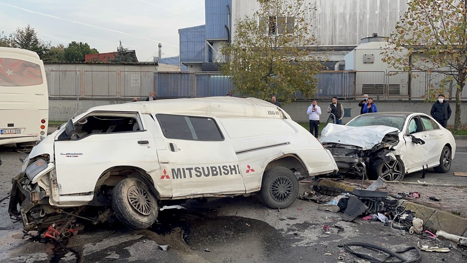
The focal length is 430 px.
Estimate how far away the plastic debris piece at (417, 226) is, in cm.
564.5
